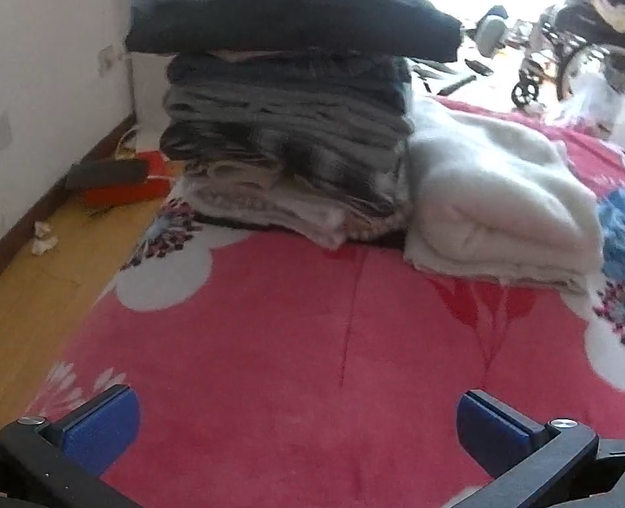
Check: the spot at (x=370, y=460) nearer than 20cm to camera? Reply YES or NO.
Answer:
NO
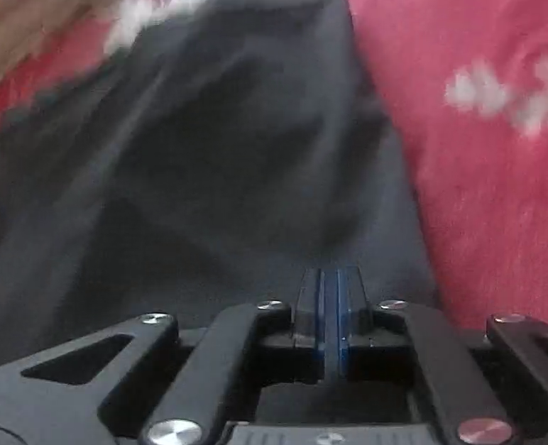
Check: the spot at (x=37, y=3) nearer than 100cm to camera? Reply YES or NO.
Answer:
YES
